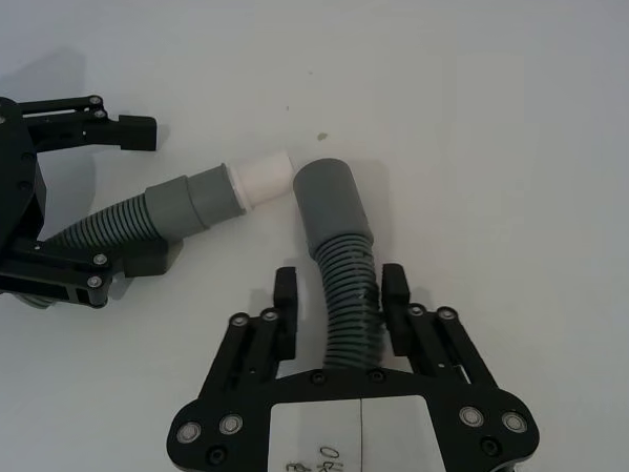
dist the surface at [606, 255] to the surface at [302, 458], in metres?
0.141
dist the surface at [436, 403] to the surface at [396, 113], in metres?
0.137
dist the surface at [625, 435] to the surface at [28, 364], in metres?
0.224
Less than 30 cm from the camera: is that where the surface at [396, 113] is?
Yes.
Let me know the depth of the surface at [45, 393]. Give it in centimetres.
16.4
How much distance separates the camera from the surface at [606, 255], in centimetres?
15.8
